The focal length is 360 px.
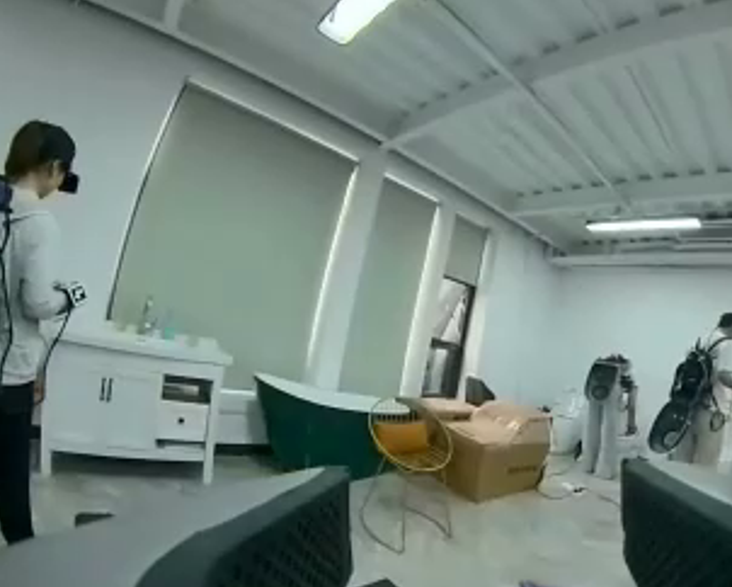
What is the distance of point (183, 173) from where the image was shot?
8.611 ft

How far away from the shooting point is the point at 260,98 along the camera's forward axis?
9.058 feet

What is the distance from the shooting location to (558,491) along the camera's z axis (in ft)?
8.341

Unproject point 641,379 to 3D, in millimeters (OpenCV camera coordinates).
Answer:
(3228, 1086, 3465)

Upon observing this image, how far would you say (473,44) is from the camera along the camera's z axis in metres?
1.663

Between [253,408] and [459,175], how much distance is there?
9.124 feet

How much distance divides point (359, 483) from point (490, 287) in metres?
2.684

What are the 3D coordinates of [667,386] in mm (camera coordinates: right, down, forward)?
(3406, 1141, 3175)

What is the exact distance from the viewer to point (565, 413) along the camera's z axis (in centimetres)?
385.0

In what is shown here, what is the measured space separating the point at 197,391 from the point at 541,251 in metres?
4.406

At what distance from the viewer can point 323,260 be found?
323.8cm

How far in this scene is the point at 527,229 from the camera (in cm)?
427.2

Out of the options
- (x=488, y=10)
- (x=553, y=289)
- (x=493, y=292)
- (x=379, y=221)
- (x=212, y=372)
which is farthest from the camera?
(x=553, y=289)

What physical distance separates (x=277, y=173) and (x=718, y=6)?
307.2 cm

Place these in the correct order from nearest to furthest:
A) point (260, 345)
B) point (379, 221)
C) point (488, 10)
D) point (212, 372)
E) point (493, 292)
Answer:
point (488, 10)
point (212, 372)
point (260, 345)
point (379, 221)
point (493, 292)

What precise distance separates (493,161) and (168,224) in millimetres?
2815

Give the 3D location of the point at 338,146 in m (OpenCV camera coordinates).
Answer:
(-0.279, -1.255, 3.123)

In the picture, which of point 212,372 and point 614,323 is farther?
point 614,323

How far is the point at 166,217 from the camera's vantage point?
102.17 inches

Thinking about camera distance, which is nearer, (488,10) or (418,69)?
(488,10)

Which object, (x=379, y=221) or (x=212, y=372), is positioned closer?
(x=212, y=372)

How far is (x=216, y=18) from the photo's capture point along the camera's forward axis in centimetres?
223.8

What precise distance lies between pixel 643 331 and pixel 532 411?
85.55 inches
